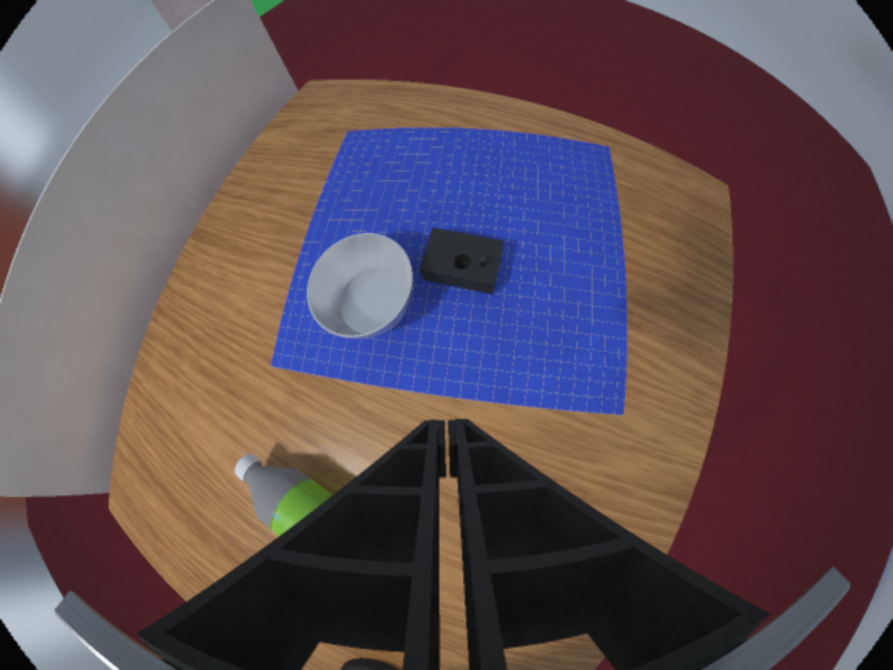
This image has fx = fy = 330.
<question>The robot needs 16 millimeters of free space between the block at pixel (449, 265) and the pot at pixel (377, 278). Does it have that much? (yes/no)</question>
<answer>No</answer>
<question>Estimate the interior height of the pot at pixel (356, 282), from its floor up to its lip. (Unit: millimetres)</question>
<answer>49</answer>
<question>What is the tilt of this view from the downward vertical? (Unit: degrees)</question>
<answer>15</answer>
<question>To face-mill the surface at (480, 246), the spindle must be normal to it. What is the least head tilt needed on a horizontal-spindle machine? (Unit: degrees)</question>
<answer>90</answer>
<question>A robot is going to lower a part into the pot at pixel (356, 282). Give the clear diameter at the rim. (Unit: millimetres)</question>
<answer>101</answer>
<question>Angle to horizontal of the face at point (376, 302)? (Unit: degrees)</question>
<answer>0</answer>
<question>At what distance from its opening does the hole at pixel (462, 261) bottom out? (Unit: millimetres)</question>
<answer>14</answer>
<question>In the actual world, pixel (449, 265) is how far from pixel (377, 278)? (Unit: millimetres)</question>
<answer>84</answer>
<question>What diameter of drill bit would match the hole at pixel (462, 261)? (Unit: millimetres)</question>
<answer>17</answer>
